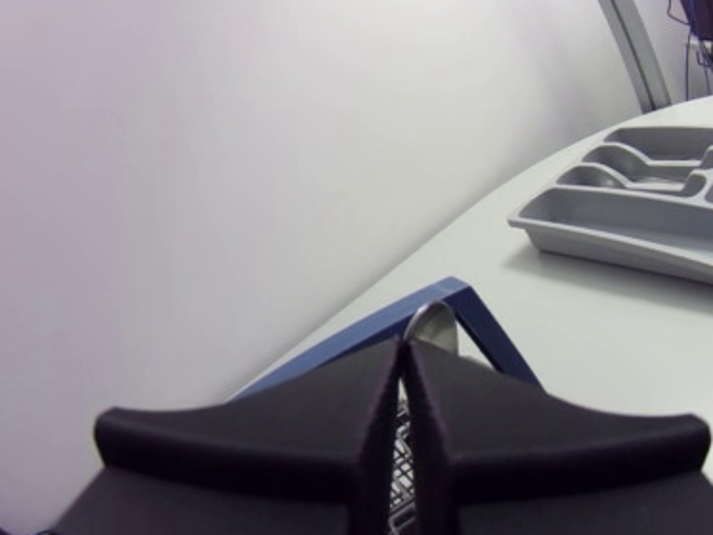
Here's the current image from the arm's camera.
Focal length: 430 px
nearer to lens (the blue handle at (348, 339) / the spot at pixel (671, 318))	blue handle at (348, 339)
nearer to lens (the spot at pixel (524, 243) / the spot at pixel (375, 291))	spot at pixel (524, 243)
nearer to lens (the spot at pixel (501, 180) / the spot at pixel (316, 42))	spot at pixel (316, 42)
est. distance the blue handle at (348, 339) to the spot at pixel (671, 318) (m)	0.32
